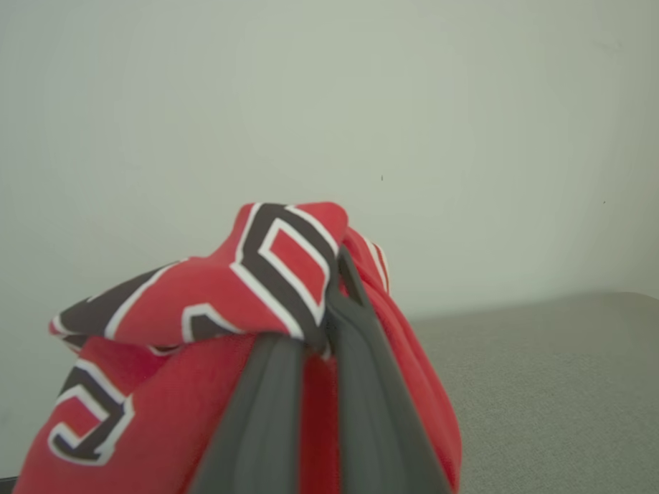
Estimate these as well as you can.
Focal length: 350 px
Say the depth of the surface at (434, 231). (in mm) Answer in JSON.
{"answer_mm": 586}

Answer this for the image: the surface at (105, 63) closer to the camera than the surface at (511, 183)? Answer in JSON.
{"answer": true}

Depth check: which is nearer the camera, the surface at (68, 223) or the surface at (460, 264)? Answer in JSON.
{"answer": "surface at (68, 223)"}

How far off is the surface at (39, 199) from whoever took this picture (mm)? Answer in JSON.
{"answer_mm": 403}

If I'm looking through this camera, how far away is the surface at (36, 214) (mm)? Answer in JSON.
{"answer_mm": 410}

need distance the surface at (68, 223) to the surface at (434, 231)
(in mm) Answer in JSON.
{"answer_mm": 530}

